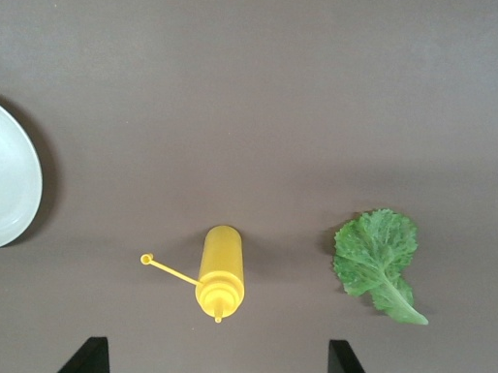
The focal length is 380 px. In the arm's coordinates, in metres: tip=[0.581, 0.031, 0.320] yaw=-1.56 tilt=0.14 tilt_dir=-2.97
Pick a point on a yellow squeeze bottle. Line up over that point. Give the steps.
Yellow squeeze bottle: pixel (219, 292)
Going straight down, the gripper lands at: (229, 194)
Offset right in the image ≈ -0.010 m
Offset up in the image ≈ -0.060 m
Image right, in the arm's axes = (cos(yaw), sin(yaw)) = (cos(-1.56), sin(-1.56)) = (0.011, -1.000)
Image up, in the arm's axes = (-sin(yaw), cos(yaw)) = (1.000, 0.011)
Move = offset right * image right + offset up * image up = -0.010 * (0.011, -1.000) + (-0.060) * (1.000, 0.011) = (-0.060, 0.009) m
Goal = tip + move = (0.581, 0.031) + (-0.060, 0.009) = (0.521, 0.040) m
Distance to move = sqrt((-0.060)^2 + 0.009^2) = 0.061 m
Lined up to begin with (within 0.02 m)? 0.061 >= 0.02, so no
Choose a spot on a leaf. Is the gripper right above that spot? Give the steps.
Leaf: pixel (376, 244)
Going straight down, the gripper lands at: (229, 194)
Offset right in the image ≈ 0.185 m
Offset up in the image ≈ -0.066 m
Image right, in the arm's axes = (cos(yaw), sin(yaw)) = (cos(-1.56), sin(-1.56)) = (0.011, -1.000)
Image up, in the arm's axes = (-sin(yaw), cos(yaw)) = (1.000, 0.011)
Move = offset right * image right + offset up * image up = 0.185 * (0.011, -1.000) + (-0.066) * (1.000, 0.011) = (-0.064, -0.186) m
Goal = tip + move = (0.581, 0.031) + (-0.064, -0.186) = (0.517, -0.155) m
Distance to move = sqrt((-0.064)^2 + (-0.186)^2) = 0.197 m
Lined up (within 0.02 m)? 0.197 >= 0.02, so no
